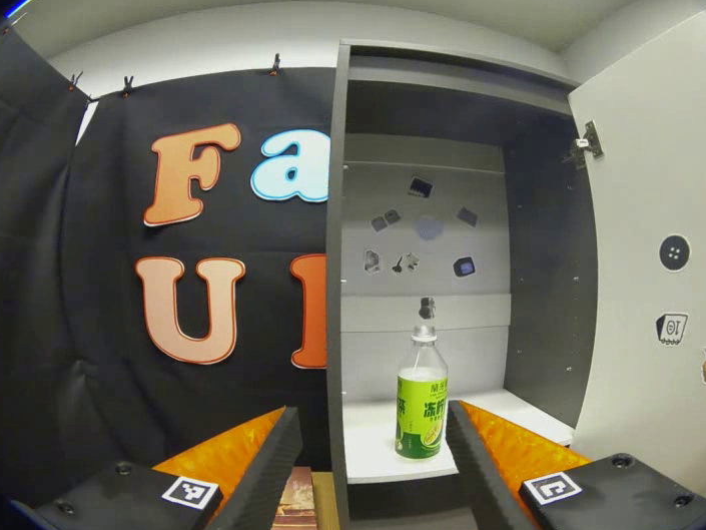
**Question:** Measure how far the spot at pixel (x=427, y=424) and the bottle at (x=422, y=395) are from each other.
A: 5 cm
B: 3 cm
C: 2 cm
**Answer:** A

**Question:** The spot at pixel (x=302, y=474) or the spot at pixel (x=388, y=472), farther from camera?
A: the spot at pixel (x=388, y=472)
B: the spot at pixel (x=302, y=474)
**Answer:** B

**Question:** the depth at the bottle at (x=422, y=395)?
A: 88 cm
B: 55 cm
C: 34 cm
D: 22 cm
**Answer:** C

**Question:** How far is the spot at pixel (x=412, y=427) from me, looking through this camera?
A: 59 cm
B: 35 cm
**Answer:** B

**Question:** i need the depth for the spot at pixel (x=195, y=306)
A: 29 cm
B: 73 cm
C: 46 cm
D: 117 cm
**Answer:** B

